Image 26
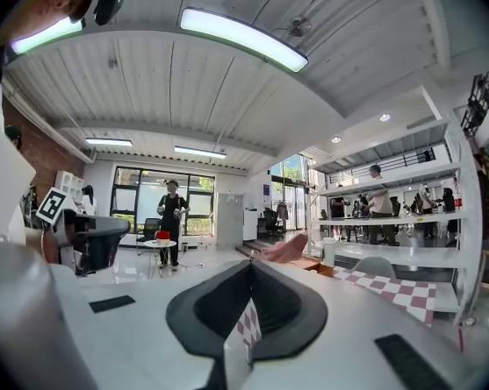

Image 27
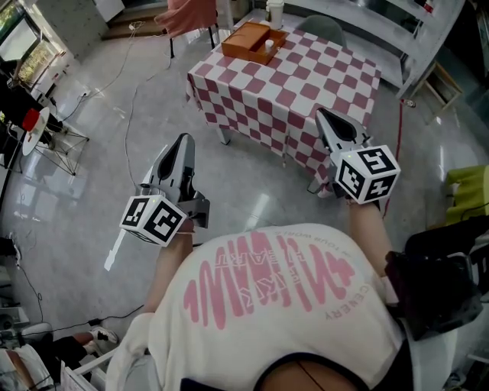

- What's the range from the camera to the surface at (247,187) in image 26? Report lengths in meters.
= 5.26
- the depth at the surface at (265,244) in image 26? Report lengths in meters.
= 4.06
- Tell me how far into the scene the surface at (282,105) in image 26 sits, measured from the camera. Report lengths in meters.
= 1.93
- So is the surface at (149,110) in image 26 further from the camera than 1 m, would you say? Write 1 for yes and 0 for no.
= 1
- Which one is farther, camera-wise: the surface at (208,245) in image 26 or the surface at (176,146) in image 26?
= surface at (208,245) in image 26
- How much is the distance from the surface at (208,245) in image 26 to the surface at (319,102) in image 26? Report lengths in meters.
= 4.52
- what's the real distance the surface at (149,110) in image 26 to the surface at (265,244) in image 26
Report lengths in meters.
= 4.50
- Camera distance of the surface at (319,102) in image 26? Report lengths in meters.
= 1.53
